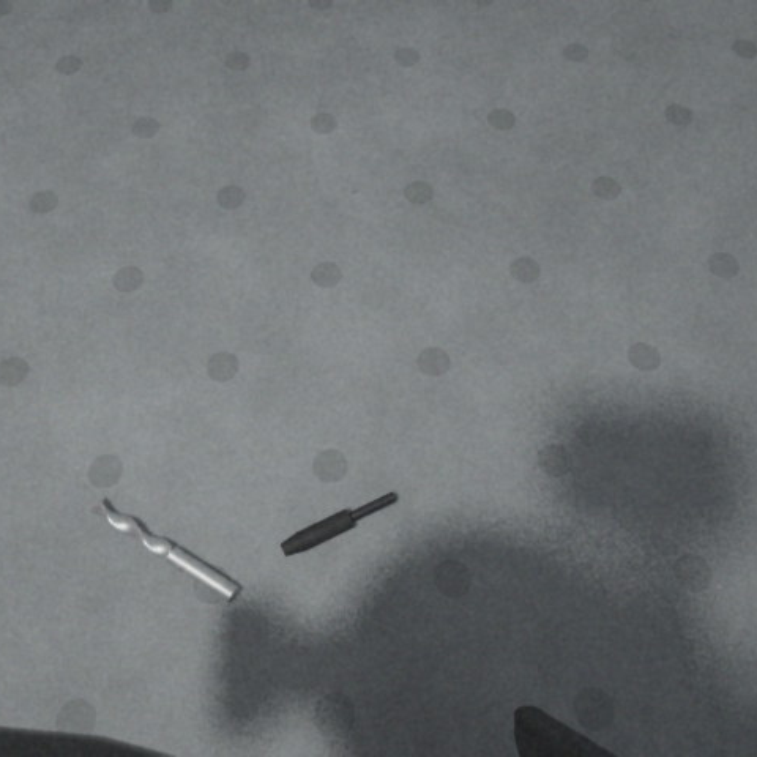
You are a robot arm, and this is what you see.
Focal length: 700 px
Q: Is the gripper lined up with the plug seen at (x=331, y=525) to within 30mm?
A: Yes.
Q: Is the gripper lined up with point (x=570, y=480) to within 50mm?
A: No.
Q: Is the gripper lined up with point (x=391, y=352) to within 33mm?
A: No.
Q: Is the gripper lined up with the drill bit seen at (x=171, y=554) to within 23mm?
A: No.
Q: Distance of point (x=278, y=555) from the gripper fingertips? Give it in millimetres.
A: That's about 131mm.
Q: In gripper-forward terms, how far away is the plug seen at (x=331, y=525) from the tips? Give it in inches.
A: I'd say 5.0in.
